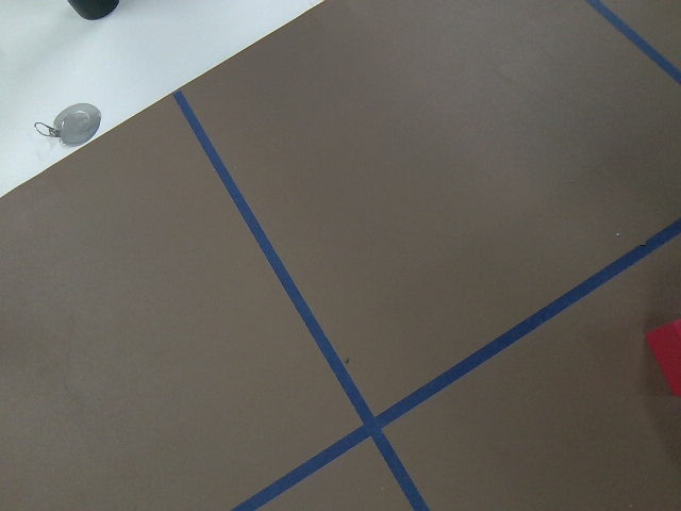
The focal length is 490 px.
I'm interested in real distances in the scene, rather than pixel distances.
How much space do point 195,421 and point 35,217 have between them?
0.280 meters

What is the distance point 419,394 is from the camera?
1.313ft

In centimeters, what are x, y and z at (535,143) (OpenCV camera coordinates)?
(17.8, -10.5, 45.1)

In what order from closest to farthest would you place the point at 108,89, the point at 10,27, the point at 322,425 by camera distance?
the point at 322,425 < the point at 108,89 < the point at 10,27

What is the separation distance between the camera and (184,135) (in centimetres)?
51.5

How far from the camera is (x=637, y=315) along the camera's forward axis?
39.3 centimetres

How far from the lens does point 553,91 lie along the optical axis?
465 mm

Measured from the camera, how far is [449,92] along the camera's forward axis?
482mm

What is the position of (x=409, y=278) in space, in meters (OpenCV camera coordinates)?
(0.060, 0.018, 0.431)

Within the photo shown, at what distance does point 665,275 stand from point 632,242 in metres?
0.036

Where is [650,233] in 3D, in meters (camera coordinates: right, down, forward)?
(0.258, -0.020, 0.411)

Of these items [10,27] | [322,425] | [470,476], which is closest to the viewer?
[470,476]

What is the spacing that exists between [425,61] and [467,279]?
0.754ft

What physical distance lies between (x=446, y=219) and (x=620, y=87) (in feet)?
0.676

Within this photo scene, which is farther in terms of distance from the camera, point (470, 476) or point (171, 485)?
point (171, 485)

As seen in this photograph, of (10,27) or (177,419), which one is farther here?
(10,27)

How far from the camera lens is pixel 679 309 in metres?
0.389

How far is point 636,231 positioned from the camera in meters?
0.413

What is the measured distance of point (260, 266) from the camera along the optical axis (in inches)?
17.96

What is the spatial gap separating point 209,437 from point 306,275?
16.0 centimetres

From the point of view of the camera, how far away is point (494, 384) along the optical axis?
39.4 centimetres

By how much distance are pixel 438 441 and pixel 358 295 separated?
0.135m
